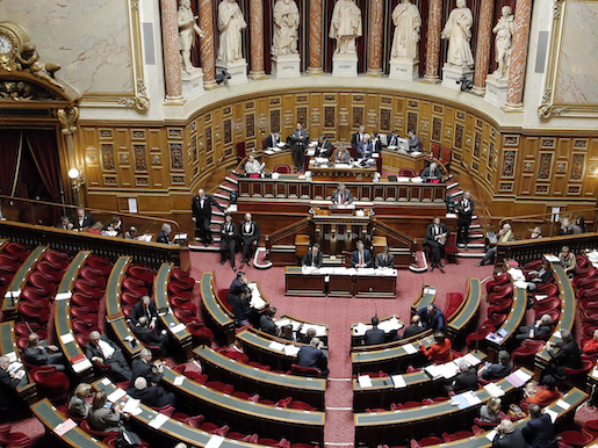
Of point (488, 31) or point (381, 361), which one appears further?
point (488, 31)

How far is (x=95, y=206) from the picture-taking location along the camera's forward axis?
931 inches

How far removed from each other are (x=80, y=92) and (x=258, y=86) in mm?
6884

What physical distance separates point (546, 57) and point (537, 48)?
0.39 metres

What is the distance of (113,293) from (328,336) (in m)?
5.19

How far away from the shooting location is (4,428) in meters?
12.9

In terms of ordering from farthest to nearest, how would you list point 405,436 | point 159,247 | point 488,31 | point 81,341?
point 488,31 > point 159,247 > point 81,341 > point 405,436

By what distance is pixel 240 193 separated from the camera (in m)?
23.3

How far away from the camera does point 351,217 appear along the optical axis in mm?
21103

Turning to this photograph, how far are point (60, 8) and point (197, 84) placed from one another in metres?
5.02

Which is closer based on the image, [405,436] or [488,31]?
[405,436]

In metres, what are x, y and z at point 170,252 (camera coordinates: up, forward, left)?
(-0.79, 19.83, 3.48)

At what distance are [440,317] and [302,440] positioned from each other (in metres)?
4.97

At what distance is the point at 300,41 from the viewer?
28.1 metres

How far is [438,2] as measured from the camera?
26.0 meters

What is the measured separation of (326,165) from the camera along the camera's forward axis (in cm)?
2411

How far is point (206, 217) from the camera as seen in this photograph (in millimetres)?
22704

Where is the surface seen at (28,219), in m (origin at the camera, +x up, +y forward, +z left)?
(0.11, 23.68, 8.66)

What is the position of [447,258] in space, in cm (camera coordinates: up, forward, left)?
(-105, 2162, -456)

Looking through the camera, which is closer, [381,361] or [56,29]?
[381,361]

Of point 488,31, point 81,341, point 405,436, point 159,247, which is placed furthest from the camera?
point 488,31

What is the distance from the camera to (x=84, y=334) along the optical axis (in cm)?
1552

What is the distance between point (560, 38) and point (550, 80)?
1227 mm
